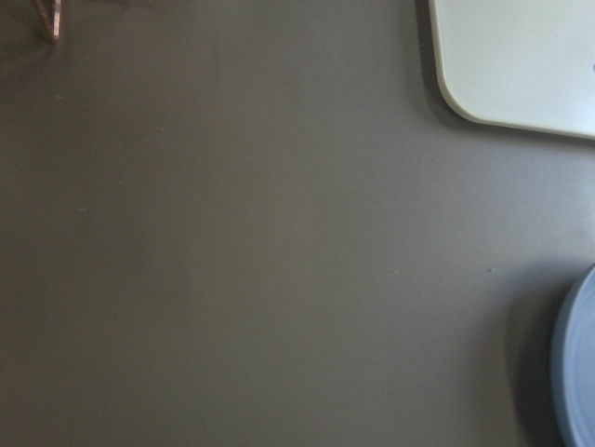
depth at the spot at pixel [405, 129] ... 32.6 cm
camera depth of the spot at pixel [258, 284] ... 26.7 cm
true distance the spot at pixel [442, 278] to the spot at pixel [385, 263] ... 4.7 cm
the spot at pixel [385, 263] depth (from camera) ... 29.8 cm
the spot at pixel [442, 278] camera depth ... 31.1 cm
